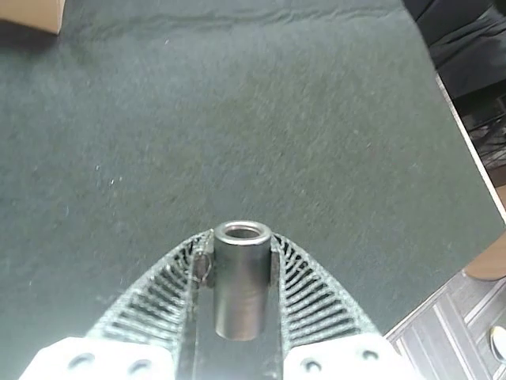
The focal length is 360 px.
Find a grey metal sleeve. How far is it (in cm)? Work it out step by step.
Location: (241, 282)
Edges: (237, 340), (243, 221)
Span in pixels = sqrt((243 - 237)**2 + (340 - 221)**2) = 119 px
Physical span ~ 4.3 cm
Depth = focal length * physical span / span in pixels = 360 * 4.3 / 119 = 13.0 cm
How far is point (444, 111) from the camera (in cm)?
47.7
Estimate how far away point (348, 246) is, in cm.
32.7
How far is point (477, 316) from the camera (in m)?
1.300
